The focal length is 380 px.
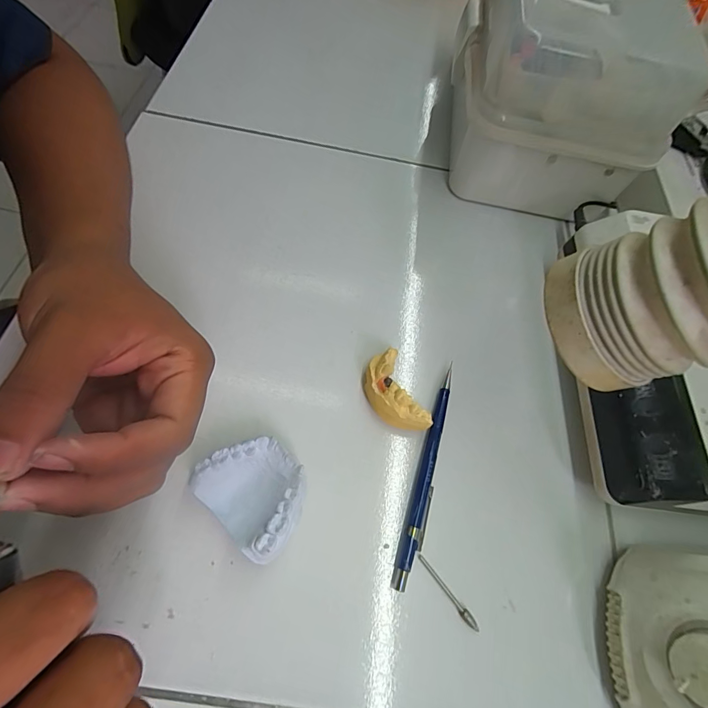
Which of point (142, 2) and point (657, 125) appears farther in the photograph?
point (142, 2)

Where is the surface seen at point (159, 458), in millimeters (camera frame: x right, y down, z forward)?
(-77, 42, 152)

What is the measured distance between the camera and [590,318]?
0.147 metres

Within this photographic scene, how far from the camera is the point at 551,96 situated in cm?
26.3

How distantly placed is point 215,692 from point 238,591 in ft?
0.137

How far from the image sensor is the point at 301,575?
0.210 m

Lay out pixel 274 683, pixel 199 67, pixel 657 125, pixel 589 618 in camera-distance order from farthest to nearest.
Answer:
pixel 199 67, pixel 657 125, pixel 589 618, pixel 274 683

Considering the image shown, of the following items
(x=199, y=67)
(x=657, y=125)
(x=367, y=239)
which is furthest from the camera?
(x=199, y=67)

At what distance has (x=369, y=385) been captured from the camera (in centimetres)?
24.7

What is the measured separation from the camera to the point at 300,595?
0.677ft

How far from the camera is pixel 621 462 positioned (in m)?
0.211

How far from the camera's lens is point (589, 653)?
0.208 meters

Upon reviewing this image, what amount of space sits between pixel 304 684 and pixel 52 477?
156 mm

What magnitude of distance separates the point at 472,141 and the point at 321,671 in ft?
1.189

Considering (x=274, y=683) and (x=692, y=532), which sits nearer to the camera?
(x=274, y=683)

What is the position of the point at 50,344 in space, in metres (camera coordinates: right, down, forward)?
(-0.112, -0.003, 0.141)

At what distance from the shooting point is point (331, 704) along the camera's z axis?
0.188 meters

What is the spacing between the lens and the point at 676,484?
0.192 metres

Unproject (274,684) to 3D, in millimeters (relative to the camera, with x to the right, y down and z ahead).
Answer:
(-39, 163, 189)

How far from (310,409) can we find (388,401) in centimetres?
5.1

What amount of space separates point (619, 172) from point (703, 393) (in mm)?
186

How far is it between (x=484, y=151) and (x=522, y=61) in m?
0.059

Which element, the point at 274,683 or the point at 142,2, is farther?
the point at 142,2
